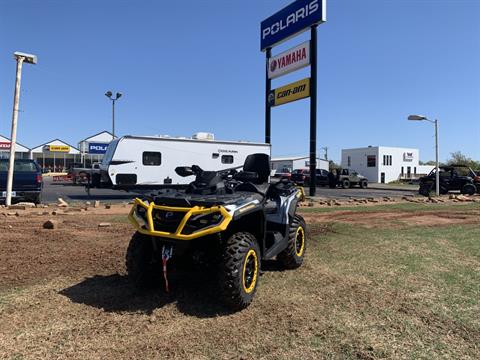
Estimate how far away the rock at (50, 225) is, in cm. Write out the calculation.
Endpoints: (42, 224), (57, 224)
Actual size ≈ 28.5 cm
Apparent size = 57 − 42 = 15 px
Focal length ≈ 420 px
Distance from the camera = focal length × actual size / apparent size = 420 × 28.5 / 15 = 798.0 cm
